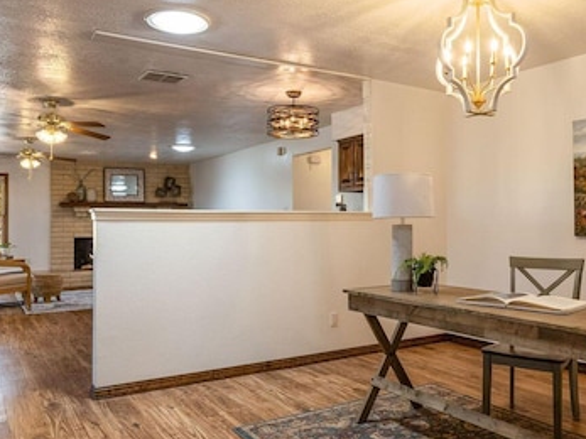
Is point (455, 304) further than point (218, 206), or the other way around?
point (218, 206)

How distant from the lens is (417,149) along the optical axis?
4.97m

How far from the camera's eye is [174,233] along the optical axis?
13.1 feet

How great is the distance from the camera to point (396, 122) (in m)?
4.87

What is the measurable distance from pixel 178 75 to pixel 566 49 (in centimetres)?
312

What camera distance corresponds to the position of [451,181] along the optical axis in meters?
5.10

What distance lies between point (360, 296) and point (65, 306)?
19.8ft

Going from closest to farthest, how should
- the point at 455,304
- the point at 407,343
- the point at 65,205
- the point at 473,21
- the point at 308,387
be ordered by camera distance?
1. the point at 455,304
2. the point at 473,21
3. the point at 308,387
4. the point at 407,343
5. the point at 65,205

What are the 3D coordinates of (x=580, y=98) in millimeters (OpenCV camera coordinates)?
(2206, -925, 4042)

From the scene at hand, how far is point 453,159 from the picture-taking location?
200 inches

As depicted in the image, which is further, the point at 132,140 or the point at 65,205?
the point at 65,205

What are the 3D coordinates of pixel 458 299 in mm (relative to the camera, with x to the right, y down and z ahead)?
(794, 384, 2522)

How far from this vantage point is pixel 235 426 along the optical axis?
10.0 ft

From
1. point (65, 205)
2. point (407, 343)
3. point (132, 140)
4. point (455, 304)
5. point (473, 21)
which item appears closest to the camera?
point (455, 304)

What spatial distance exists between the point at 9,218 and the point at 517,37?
30.0 feet

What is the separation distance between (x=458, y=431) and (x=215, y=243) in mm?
2216

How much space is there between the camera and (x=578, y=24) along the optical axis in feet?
11.2

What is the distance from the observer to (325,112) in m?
6.28

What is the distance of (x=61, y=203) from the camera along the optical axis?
10.3 meters

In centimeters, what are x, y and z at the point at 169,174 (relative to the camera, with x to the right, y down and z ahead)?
(-255, -92, 1161)

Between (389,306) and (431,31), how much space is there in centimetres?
192

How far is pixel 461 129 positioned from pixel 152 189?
7.81 m

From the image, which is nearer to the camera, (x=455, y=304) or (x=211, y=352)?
(x=455, y=304)
